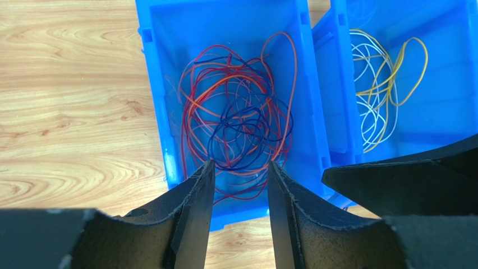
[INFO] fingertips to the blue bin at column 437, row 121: 27.8 cm
